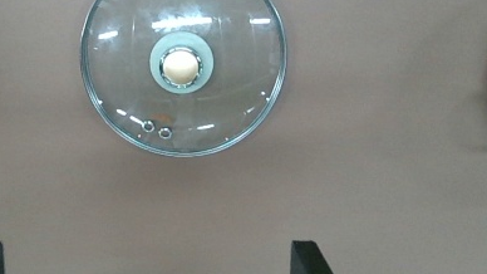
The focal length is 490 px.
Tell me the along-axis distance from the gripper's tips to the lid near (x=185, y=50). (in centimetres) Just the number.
36.4
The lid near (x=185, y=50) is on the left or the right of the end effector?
right
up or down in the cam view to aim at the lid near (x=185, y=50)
up
